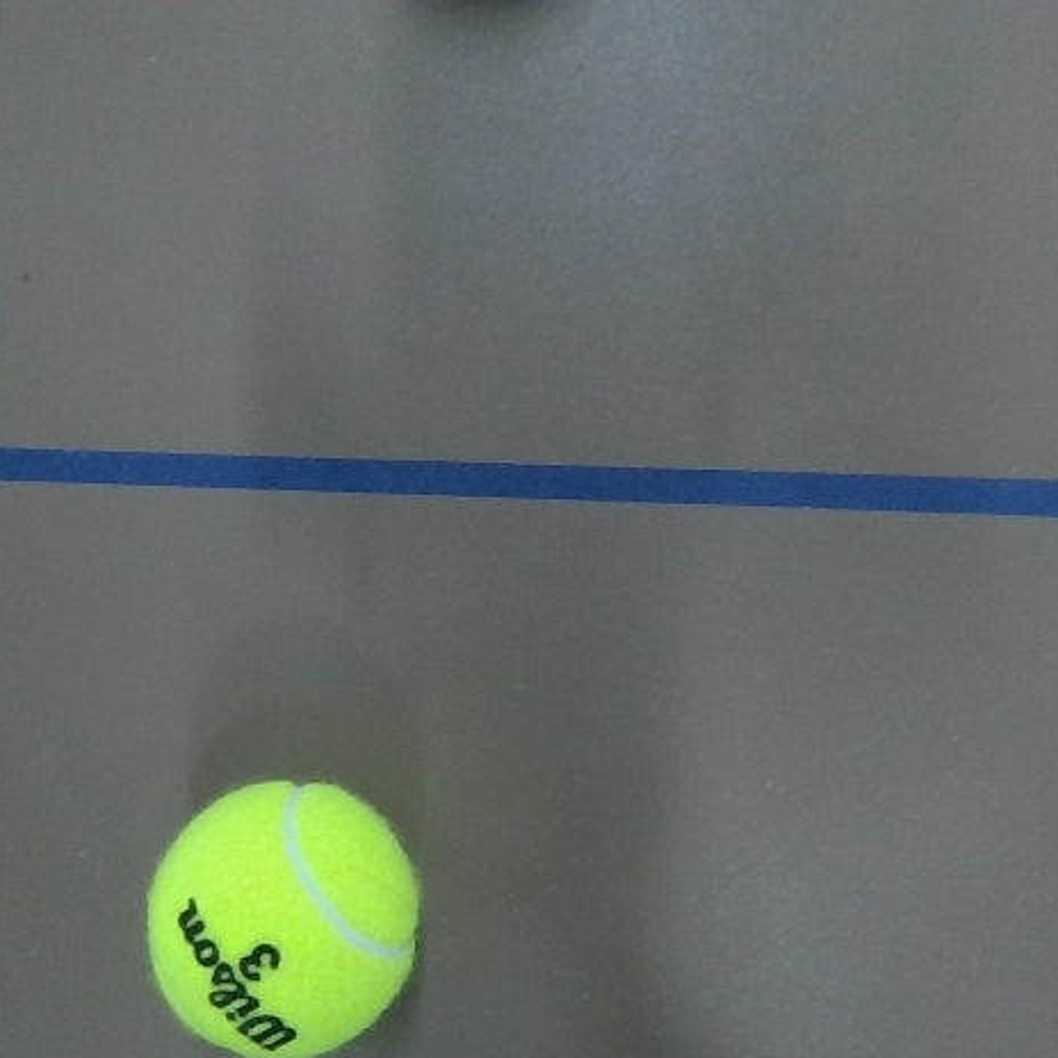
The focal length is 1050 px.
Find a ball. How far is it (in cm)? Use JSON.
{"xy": [283, 894], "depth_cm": 24.8}
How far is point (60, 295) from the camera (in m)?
0.32
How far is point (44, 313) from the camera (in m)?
0.32
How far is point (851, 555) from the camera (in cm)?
29.7
